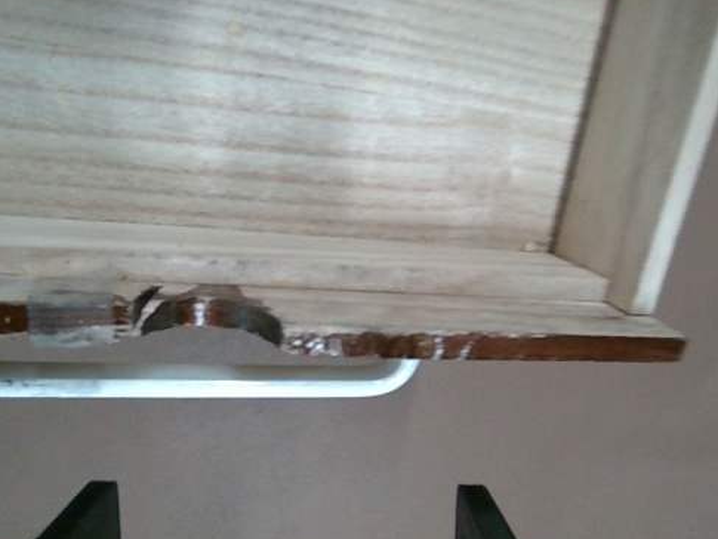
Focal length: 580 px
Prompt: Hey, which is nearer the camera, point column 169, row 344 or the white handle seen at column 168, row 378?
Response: The white handle seen at column 168, row 378.

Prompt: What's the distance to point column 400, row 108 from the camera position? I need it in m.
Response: Approximately 0.220 m.

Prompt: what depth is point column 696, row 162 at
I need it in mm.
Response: Approximately 203 mm.

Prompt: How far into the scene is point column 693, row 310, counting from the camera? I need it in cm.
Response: Approximately 43.8 cm.

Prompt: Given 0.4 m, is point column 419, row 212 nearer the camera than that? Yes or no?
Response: Yes.

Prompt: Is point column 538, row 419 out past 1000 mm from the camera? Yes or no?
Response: No.

